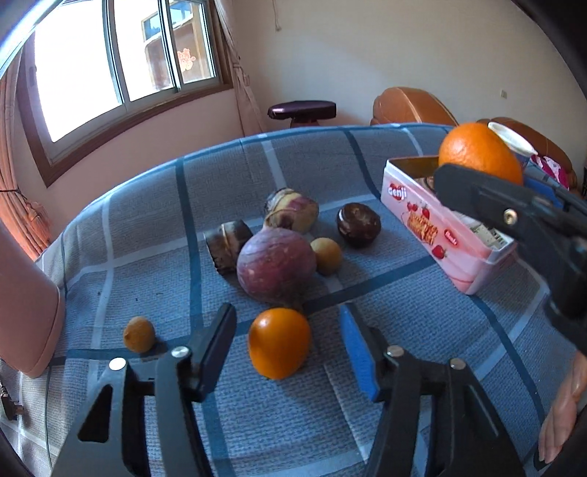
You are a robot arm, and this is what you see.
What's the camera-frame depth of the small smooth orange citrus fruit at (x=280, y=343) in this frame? Depth: 10.6 cm.
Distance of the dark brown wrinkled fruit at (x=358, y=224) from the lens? Around 17.6 cm.
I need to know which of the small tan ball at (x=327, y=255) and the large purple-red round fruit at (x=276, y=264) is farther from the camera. the small tan ball
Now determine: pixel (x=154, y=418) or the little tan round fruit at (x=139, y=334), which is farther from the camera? Looks like the little tan round fruit at (x=139, y=334).
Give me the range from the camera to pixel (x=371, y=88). Around 169.8 cm.
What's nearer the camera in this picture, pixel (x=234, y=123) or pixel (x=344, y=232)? That's pixel (x=344, y=232).
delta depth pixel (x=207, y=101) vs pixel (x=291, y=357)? Pixel (x=207, y=101) is farther by 129.6 cm.
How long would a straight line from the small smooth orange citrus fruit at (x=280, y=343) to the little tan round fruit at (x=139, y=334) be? Straight line: 10.2 cm.
